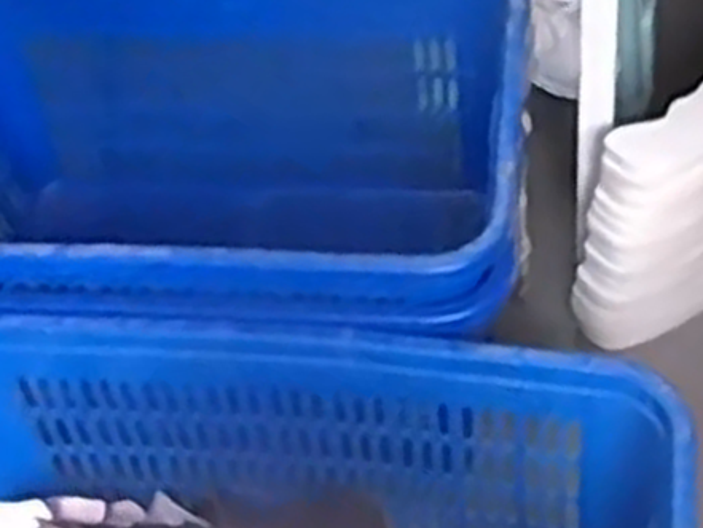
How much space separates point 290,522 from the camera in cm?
137.6

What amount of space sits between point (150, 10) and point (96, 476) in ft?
2.03

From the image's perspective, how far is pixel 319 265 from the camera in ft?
3.85

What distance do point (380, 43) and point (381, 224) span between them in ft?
0.93

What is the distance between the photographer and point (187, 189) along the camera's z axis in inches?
72.32

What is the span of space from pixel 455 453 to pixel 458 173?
52.5 cm

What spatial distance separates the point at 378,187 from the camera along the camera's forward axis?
1745 millimetres

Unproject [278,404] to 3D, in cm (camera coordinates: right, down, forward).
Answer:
(-7.2, 13.9, 126.0)

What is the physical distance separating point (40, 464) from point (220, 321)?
0.28 metres

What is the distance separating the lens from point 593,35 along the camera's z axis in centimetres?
136.0

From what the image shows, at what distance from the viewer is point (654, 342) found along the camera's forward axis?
1635 millimetres

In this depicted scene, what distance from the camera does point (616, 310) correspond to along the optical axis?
154.5cm

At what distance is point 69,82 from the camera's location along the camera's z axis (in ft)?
5.53

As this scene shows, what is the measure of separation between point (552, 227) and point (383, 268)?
0.50m

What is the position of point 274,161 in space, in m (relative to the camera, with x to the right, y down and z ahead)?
(-0.109, -0.149, 1.794)

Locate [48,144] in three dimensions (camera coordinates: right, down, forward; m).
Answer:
(-0.418, -0.168, 1.751)

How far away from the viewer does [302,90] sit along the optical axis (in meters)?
1.70
